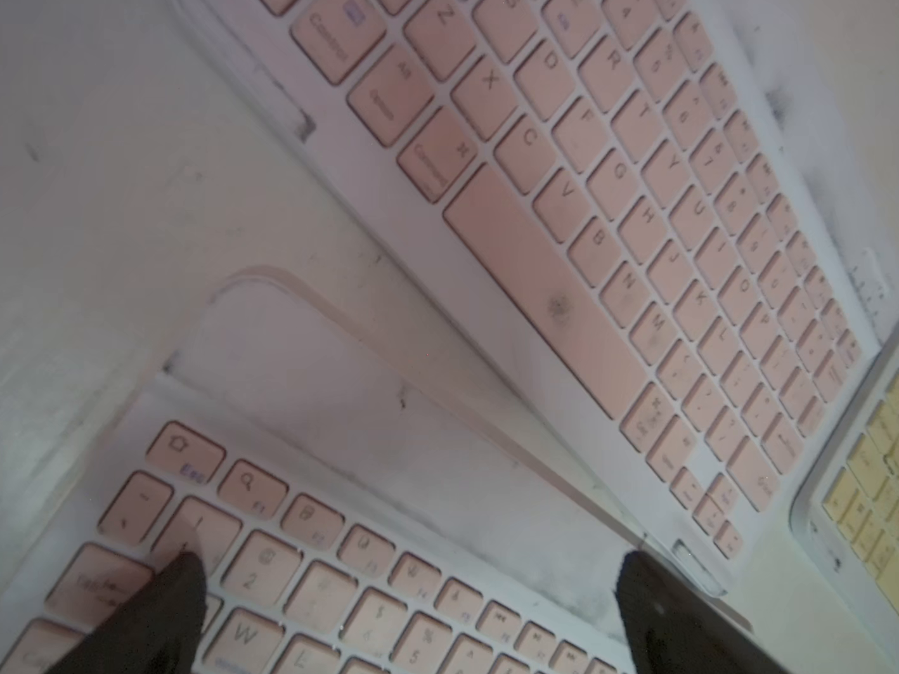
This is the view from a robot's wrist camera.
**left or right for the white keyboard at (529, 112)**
right

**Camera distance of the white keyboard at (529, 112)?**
4.4 inches

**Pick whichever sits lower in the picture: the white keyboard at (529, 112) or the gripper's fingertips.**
the gripper's fingertips

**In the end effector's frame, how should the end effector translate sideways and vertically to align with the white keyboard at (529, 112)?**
right: 1.2 inches / up: 3.4 inches

